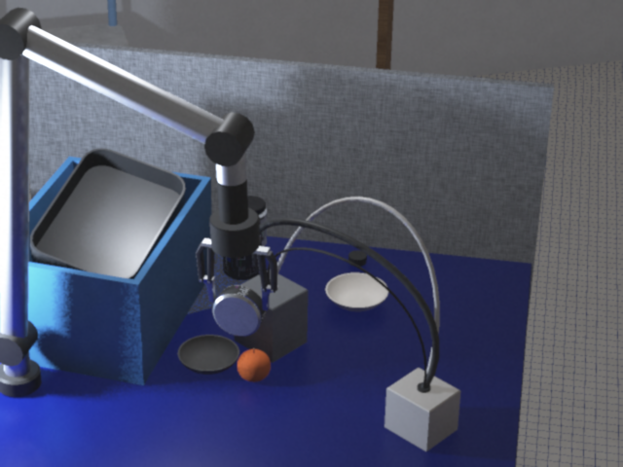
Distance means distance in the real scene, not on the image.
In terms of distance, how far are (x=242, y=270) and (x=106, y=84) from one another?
779 mm

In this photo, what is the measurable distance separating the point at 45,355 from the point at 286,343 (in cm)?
44.7

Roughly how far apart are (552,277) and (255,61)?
5.030 ft

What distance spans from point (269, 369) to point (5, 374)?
47.6 centimetres

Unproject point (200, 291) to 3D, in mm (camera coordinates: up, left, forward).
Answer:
(-116, 223, 3001)

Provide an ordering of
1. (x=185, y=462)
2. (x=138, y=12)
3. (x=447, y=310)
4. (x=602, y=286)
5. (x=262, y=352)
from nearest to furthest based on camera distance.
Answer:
(x=185, y=462) → (x=262, y=352) → (x=447, y=310) → (x=602, y=286) → (x=138, y=12)

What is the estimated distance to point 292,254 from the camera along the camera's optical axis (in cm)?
313.1

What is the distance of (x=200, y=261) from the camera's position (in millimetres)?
2479

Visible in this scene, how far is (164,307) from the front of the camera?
9.165 ft

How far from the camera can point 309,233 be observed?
11.674ft

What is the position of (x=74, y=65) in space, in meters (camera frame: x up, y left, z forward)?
(0.261, 0.368, 2.332)

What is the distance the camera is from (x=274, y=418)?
8.741ft

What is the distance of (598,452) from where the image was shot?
3.822 metres

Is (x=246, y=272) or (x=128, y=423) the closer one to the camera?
(x=128, y=423)

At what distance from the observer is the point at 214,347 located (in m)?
2.828

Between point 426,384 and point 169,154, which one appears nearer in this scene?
point 426,384

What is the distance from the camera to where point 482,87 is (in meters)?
3.289
